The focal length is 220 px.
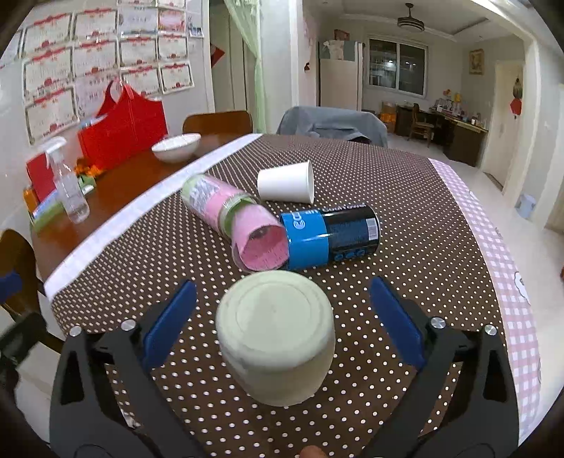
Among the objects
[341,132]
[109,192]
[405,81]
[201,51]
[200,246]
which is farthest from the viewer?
[405,81]

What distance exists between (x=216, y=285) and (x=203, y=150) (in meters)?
0.551

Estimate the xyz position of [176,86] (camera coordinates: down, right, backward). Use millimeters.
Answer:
(-818, -659, -1057)

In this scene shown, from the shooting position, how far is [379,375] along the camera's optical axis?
14.0 centimetres

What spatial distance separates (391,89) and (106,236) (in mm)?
5114

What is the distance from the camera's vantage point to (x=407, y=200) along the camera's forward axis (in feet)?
1.214

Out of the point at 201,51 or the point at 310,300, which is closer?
the point at 310,300

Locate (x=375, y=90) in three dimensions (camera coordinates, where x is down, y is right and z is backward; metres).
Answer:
(-2.774, 1.992, -3.810)

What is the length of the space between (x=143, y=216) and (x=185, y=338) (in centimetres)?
27.1

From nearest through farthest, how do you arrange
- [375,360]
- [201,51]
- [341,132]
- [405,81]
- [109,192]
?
[375,360] → [109,192] → [341,132] → [201,51] → [405,81]

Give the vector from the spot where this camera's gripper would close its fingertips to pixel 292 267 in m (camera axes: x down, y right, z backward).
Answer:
(0.016, 0.009, -0.100)

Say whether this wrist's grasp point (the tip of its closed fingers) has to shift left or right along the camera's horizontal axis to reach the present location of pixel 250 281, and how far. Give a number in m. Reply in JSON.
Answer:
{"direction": "left", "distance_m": 0.018}

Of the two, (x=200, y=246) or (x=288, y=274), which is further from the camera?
(x=200, y=246)

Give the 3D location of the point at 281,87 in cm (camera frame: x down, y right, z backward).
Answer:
(-139.7, -1.5, -203.7)

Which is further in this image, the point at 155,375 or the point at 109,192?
the point at 109,192

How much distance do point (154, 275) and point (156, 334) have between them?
0.210 meters

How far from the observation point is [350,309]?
7.92 inches

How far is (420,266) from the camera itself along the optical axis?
0.238m

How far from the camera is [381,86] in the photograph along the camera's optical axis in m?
3.720

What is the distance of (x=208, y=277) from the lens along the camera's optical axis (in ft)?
0.787

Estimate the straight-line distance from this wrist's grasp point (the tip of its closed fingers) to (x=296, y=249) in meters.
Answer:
0.089

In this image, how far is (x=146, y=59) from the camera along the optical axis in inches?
30.09

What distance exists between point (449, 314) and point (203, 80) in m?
1.713

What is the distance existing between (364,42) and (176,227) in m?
5.035

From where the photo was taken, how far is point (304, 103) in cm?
242.6

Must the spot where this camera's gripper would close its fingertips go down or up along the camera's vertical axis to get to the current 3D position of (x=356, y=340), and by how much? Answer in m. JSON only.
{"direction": "down", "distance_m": 0.077}

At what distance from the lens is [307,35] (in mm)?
2077
